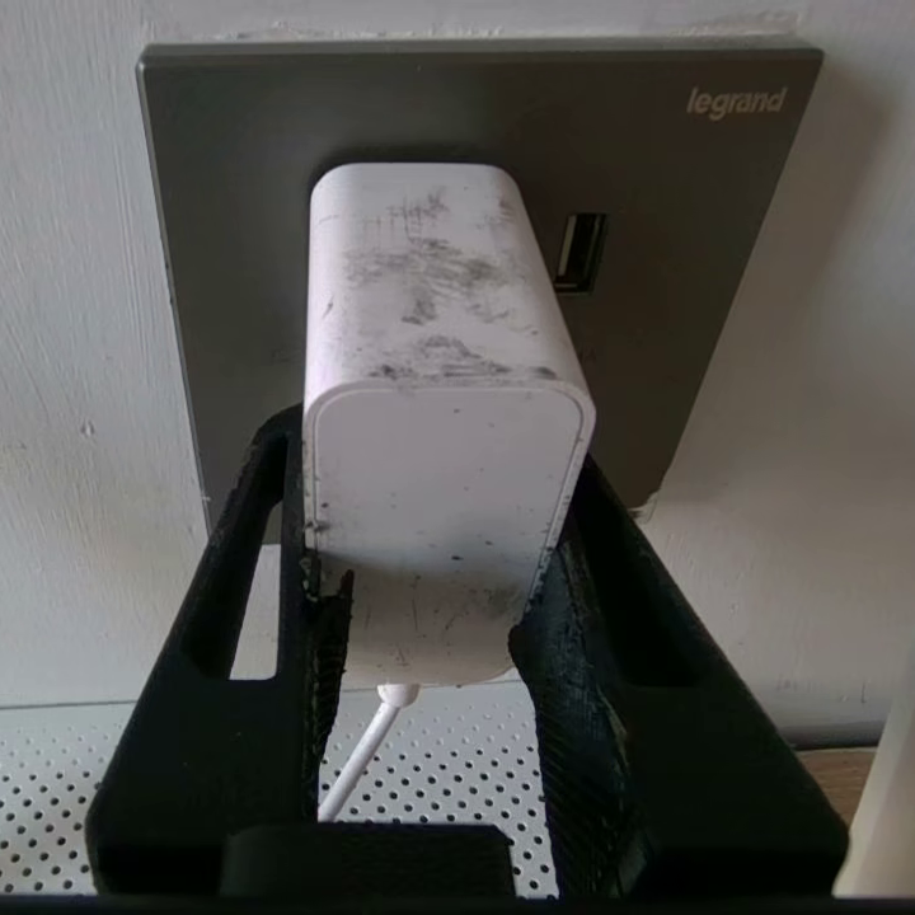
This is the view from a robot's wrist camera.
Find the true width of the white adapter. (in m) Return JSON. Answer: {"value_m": 0.029}
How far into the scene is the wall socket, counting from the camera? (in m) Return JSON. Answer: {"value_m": 0.109}
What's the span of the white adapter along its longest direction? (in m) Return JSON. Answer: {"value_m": 0.070}
